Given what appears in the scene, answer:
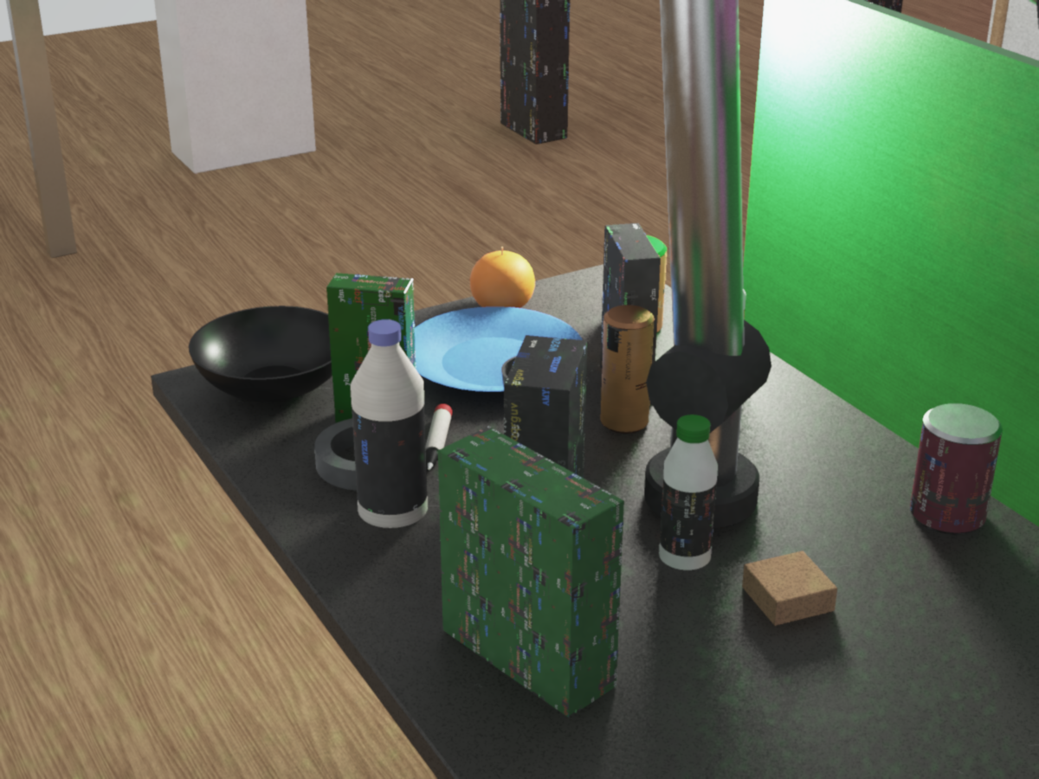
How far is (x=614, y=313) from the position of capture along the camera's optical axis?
1.604 m

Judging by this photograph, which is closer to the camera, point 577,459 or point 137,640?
point 577,459

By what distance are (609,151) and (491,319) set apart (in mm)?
2872

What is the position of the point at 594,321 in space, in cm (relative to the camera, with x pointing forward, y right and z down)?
(188.6, 9.3, -8.5)

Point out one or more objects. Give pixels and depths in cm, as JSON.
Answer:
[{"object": "bottle", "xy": [688, 497], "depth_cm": 139.1}, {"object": "marker", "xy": [437, 433], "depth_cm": 161.3}]

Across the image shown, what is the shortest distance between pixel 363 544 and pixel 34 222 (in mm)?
2990

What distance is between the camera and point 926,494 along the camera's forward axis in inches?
58.06

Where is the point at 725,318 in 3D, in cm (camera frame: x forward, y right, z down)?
(140.7, 19.1, -6.6)

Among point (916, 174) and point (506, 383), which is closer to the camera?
point (506, 383)

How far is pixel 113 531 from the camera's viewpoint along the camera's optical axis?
9.365ft

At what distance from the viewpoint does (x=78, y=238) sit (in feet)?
13.288

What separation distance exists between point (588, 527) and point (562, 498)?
3.6 cm

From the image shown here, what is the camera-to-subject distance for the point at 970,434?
1436 millimetres

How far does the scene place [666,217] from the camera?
13.721 ft

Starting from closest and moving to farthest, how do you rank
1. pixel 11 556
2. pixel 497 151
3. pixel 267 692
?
pixel 267 692 → pixel 11 556 → pixel 497 151

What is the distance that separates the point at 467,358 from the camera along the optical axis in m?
1.791

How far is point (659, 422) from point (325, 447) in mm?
369

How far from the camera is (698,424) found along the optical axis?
54.27 inches
